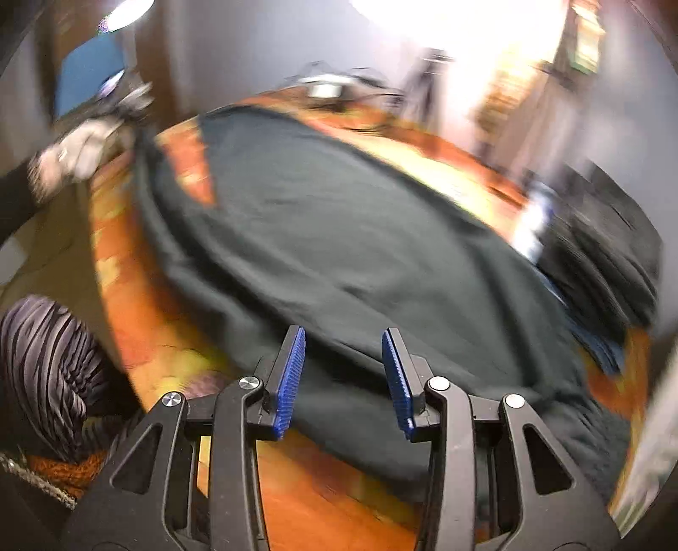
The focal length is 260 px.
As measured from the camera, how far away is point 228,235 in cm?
25.9

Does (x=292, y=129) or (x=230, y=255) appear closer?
(x=230, y=255)

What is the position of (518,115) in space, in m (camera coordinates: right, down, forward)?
(0.305, -0.263, 0.308)

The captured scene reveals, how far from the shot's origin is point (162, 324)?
0.197 meters

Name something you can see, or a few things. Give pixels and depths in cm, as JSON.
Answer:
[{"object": "dark pants", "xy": [339, 237], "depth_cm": 27.9}]

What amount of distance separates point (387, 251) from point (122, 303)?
292 mm

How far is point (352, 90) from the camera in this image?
0.491m

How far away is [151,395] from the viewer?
0.159 metres

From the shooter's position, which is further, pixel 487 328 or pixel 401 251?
pixel 401 251

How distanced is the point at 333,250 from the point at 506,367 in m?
0.212

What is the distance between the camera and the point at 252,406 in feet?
0.224

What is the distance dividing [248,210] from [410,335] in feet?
0.746

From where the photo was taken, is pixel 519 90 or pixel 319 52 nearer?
pixel 519 90

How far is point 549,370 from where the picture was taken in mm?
179

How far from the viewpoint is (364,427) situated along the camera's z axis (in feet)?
0.511

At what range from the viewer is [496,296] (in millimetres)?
232

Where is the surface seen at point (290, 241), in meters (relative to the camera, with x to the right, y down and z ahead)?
(-0.052, -0.029, 0.270)

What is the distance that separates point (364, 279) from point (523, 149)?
38.2 centimetres
